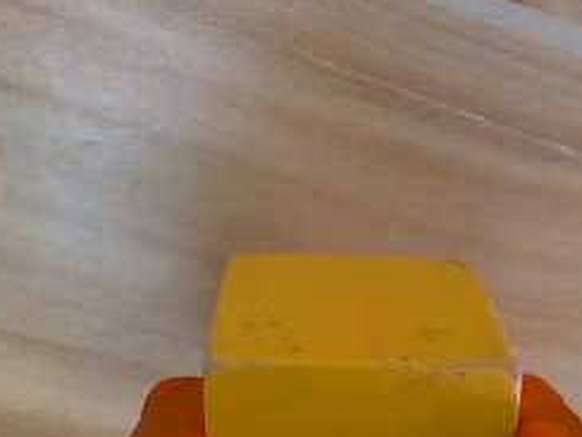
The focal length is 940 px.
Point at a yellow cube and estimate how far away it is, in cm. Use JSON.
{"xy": [363, 378], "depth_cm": 11.9}
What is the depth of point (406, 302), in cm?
13.4
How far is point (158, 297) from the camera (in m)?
0.165
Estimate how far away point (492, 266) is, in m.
0.164
